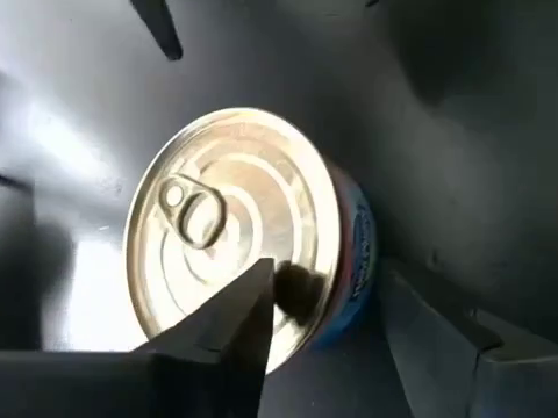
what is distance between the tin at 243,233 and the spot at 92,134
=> It comes to 18.1 cm.
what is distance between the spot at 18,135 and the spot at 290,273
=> It comes to 29.8 cm.
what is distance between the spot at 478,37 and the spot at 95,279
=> It comes to 21.9 cm.
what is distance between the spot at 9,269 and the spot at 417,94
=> It comes to 29.0 cm.
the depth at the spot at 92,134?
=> About 24.5 cm.
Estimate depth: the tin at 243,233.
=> About 11.0 cm.
